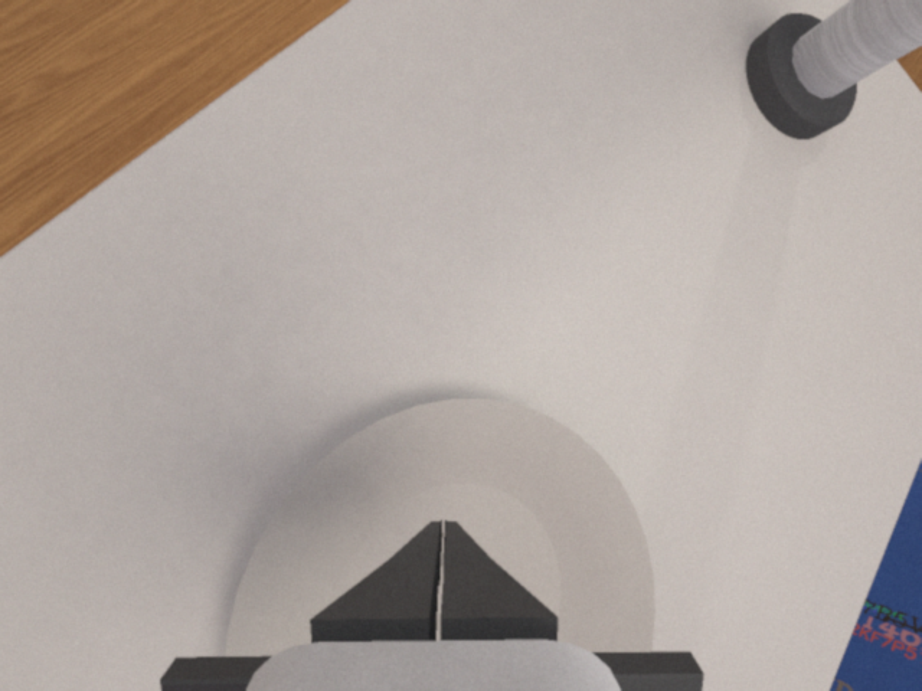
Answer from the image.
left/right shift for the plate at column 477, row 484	0.015 m to the right
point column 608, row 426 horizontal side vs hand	Right
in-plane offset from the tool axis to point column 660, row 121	0.143 m to the right; 0.186 m up
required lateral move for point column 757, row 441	Right
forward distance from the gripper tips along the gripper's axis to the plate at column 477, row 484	0.072 m
